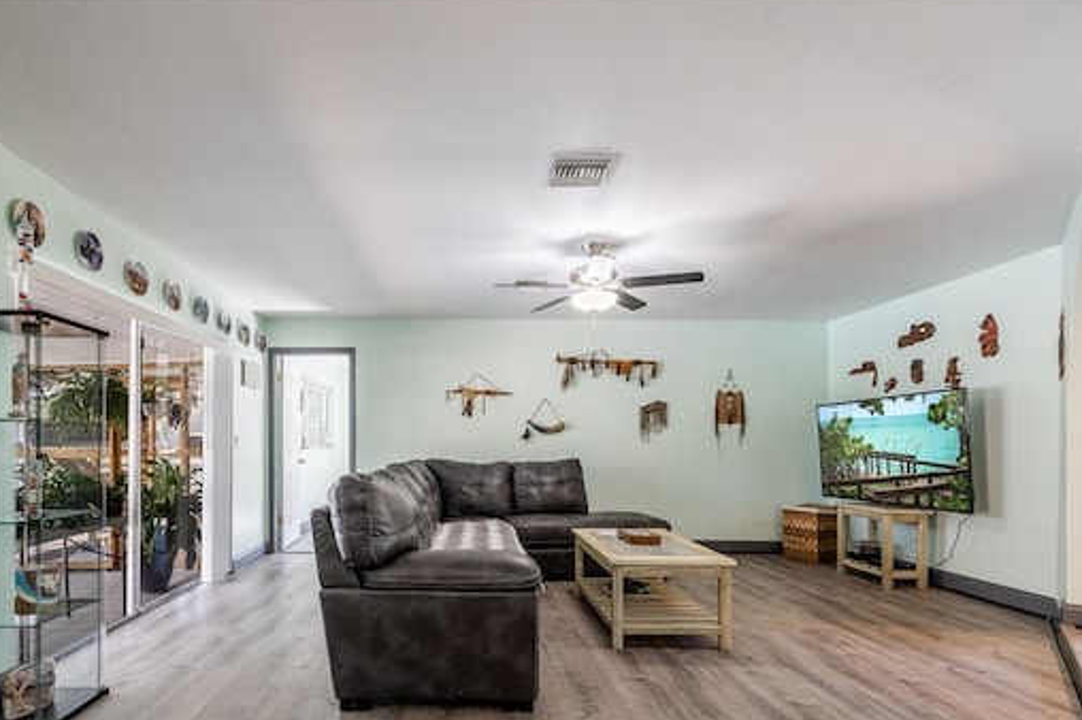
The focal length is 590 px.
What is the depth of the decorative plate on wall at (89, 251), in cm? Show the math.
Edge pixels: (89, 230), (89, 270)
True size ≈ 20.8 cm
Apparent size = 270 - 230 = 40 px
Distance = focal length × true size / apparent size = 590 × 20.8 / 40 = 306.8 cm
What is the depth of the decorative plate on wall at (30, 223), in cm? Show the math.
Edge pixels: (32, 201), (32, 246)
True size ≈ 20.5 cm
Apparent size = 246 - 201 = 45 px
Distance = focal length × true size / apparent size = 590 × 20.5 / 45 = 268.8 cm
